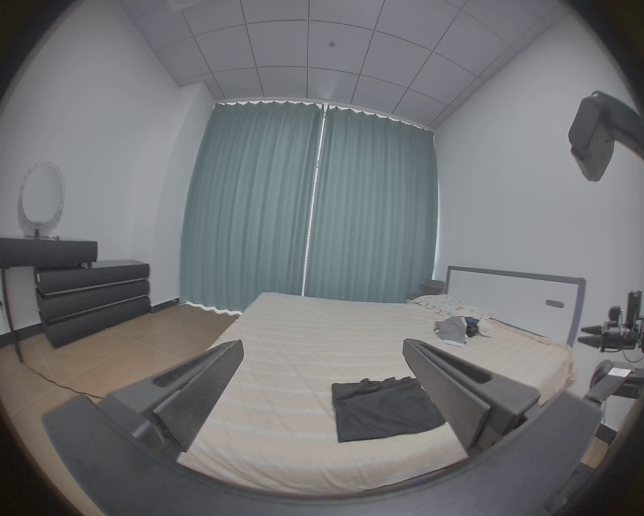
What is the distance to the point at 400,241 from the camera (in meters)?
2.050

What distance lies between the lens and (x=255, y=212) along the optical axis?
75.53 inches

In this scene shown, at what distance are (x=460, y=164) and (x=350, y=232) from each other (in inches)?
64.10

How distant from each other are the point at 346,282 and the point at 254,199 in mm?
1468

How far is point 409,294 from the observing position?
2.084 m

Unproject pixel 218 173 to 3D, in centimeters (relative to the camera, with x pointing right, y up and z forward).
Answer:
(-128.8, 106.8, 186.5)

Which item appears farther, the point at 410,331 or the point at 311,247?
the point at 311,247

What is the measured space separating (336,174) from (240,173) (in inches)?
46.16

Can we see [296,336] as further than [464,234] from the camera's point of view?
No

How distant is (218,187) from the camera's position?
1875 millimetres

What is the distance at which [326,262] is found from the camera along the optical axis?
2002mm

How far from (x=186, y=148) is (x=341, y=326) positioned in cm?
256.9

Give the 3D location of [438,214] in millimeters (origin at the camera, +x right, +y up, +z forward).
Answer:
(1583, 590, 2042)

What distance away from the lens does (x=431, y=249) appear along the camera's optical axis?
6.811 feet

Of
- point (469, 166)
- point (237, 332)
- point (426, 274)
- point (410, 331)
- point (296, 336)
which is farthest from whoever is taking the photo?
point (426, 274)

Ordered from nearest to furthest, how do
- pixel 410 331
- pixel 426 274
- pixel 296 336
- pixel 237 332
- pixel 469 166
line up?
pixel 237 332, pixel 296 336, pixel 410 331, pixel 469 166, pixel 426 274

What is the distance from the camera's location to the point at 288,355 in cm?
63.1

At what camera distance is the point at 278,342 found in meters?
0.722

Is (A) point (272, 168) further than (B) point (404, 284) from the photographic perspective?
No

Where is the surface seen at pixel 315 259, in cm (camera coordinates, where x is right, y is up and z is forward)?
(-6.7, -1.8, 199.0)

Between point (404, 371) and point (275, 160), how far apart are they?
7.496 feet

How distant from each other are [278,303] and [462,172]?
2.441 meters

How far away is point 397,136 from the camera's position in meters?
2.003
